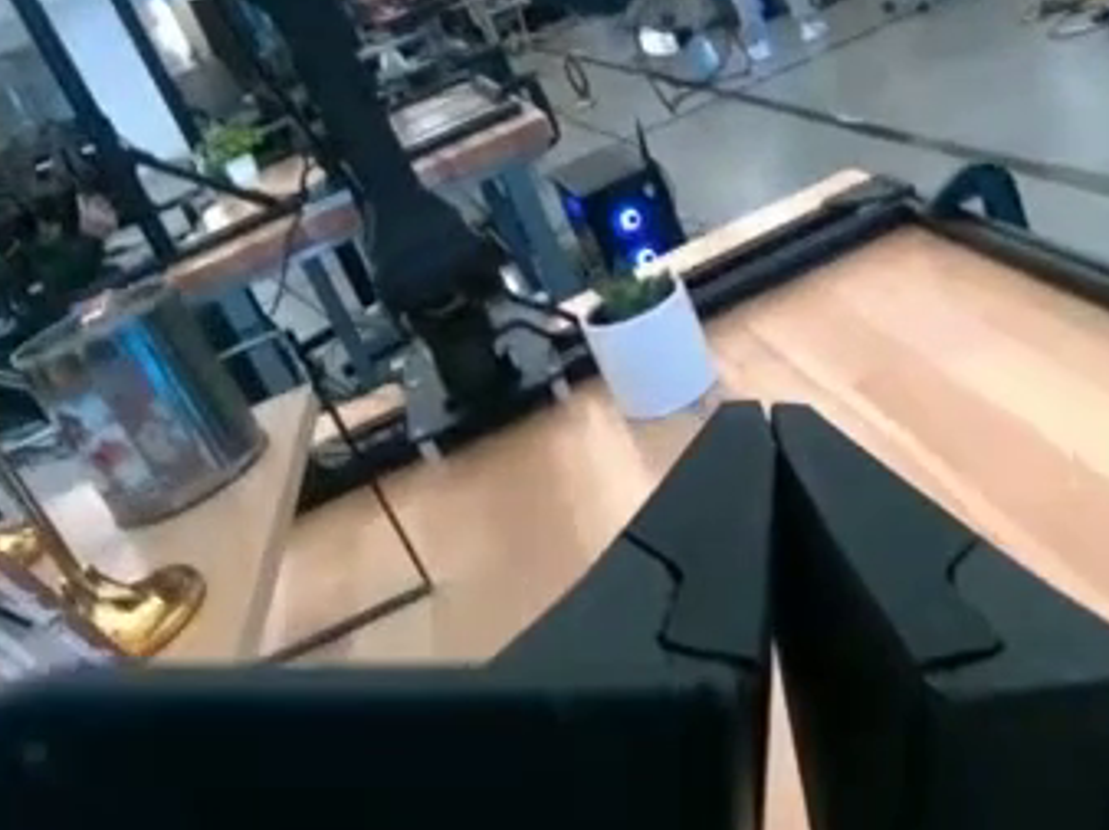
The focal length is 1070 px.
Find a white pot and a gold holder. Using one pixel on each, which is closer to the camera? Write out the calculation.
White pot: pixel (654, 359), depth ≈ 70.8 cm
Gold holder: pixel (142, 608), depth ≈ 38.4 cm
Depths: 38.4 < 70.8
Closer: gold holder
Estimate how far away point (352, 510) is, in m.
0.766
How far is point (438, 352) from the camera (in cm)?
80.3
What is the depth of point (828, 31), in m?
5.672
